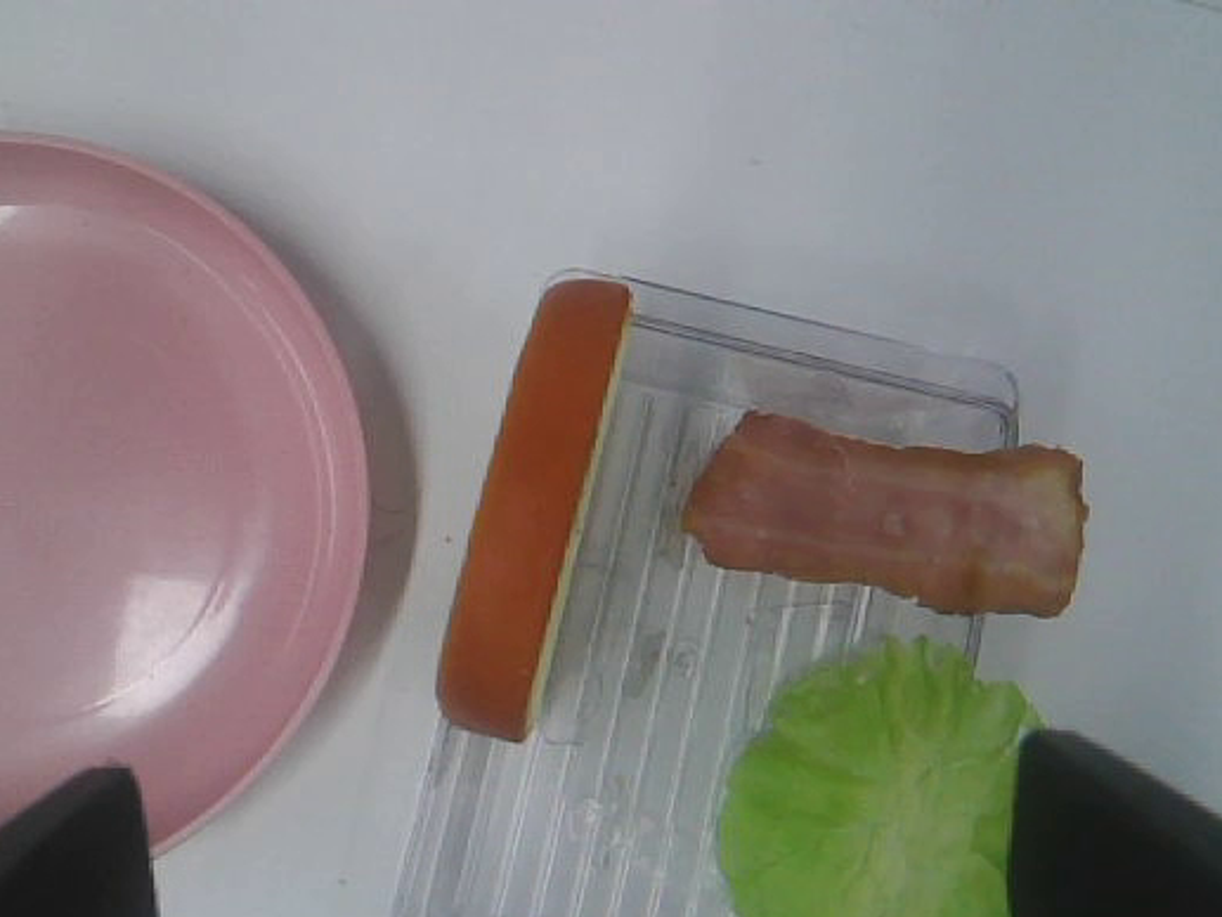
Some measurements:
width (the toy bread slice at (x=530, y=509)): 2 centimeters
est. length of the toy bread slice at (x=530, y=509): 9 centimeters
